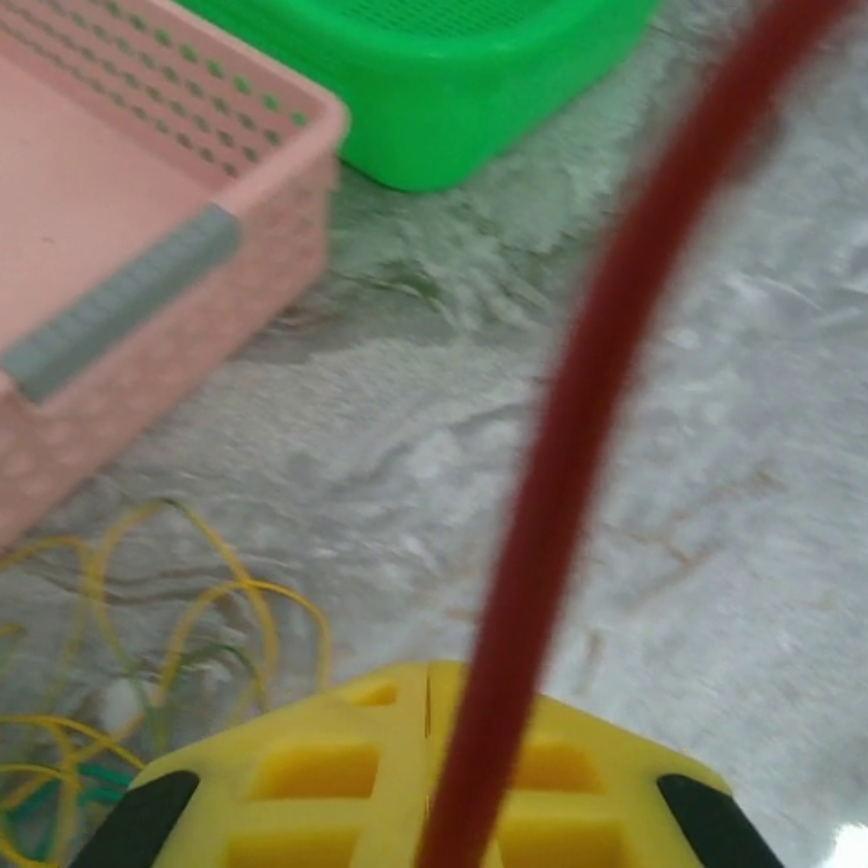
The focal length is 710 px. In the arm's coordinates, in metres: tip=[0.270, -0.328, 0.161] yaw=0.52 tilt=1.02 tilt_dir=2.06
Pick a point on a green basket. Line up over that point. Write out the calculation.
Green basket: pixel (443, 93)
Spot straight below the gripper: (425, 702)
Gap right in the picture ≈ 0.010 m
Gap up in the picture ≈ 0.226 m
Picture right, in the arm's axes = (cos(yaw), sin(yaw)) = (cos(0.52), sin(0.52)) = (0.868, 0.497)
Picture up, in the arm's axes = (-sin(yaw), cos(yaw)) = (-0.497, 0.868)
Move = gap right · picture right + gap up · picture up = 0.010 · (0.868, 0.497) + 0.226 · (-0.497, 0.868) = (-0.104, 0.201) m
New position = tip + move = (0.270, -0.328) + (-0.104, 0.201) = (0.166, -0.127) m
Distance to move = √((-0.104)² + 0.201²) = 0.226 m
Lined up already (within 0.02 m)? 0.226 ≥ 0.02, so no
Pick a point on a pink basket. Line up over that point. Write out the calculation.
Pink basket: pixel (102, 346)
Spot straight below the gripper: (425, 702)
Gap right in the picture ≈ -0.089 m
Gap up in the picture ≈ 0.108 m
Picture right, in the arm's axes = (cos(yaw), sin(yaw)) = (cos(0.52), sin(0.52)) = (0.868, 0.497)
Picture up, in the arm's axes = (-sin(yaw), cos(yaw)) = (-0.497, 0.868)
Move = gap right · picture right + gap up · picture up = -0.089 · (0.868, 0.497) + 0.108 · (-0.497, 0.868) = (-0.131, 0.050) m
New position = tip + move = (0.270, -0.328) + (-0.131, 0.050) = (0.139, -0.278) m
Distance to move = √((-0.131)² + 0.050²) = 0.140 m
Lined up already (within 0.02 m)? 0.140 ≥ 0.02, so no
